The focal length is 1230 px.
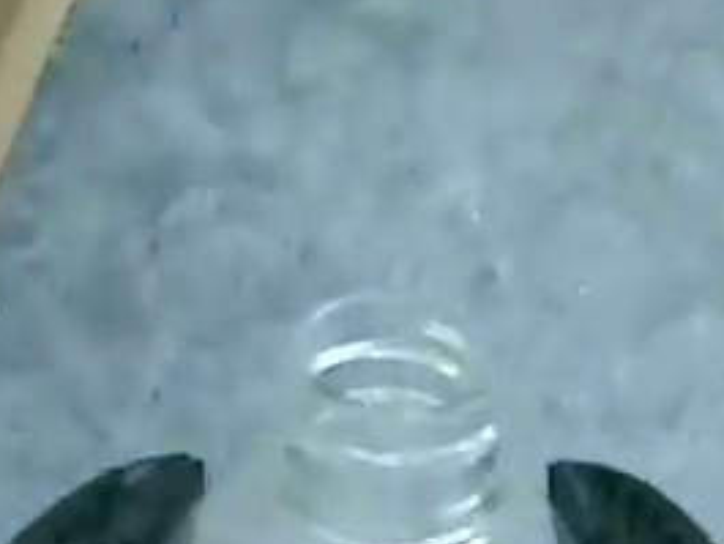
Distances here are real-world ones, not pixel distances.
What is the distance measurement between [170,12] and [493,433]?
9.4 cm

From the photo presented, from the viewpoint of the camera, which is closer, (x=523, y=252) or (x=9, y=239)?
(x=9, y=239)

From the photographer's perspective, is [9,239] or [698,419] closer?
[9,239]

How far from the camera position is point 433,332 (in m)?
0.226

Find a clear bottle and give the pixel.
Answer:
(389, 422)

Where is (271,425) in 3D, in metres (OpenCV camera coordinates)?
(-0.016, 0.027, 0.217)

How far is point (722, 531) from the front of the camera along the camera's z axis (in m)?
0.241

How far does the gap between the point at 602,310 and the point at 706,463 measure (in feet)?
0.123

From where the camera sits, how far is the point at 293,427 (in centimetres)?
21.5

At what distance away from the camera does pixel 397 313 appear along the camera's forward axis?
0.224 m

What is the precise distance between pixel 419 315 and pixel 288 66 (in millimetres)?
51

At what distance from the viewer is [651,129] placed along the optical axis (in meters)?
0.241

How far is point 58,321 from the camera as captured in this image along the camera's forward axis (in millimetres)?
209

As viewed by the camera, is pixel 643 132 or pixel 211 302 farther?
pixel 643 132

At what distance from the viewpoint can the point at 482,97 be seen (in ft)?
0.759

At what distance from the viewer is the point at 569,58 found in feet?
0.778

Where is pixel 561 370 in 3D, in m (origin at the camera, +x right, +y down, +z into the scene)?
(0.038, 0.019, 0.233)

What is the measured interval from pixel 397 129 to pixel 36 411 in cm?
8.0
